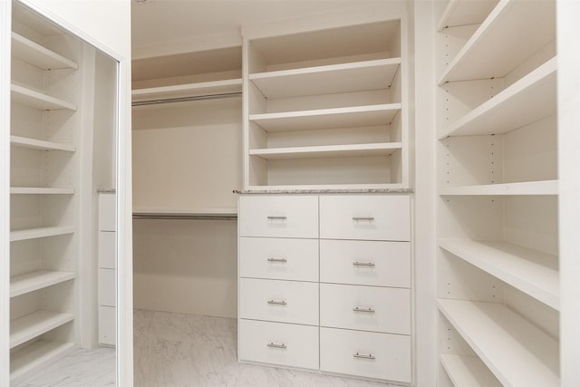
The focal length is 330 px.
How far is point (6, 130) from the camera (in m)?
0.85
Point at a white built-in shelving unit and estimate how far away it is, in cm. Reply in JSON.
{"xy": [326, 109], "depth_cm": 210.4}
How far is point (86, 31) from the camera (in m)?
1.01
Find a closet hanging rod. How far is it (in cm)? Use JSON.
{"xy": [186, 99], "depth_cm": 230.3}
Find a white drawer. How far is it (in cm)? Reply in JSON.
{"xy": [365, 217], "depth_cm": 174.5}
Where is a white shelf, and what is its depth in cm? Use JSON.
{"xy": [326, 151], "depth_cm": 195.8}
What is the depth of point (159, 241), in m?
2.62
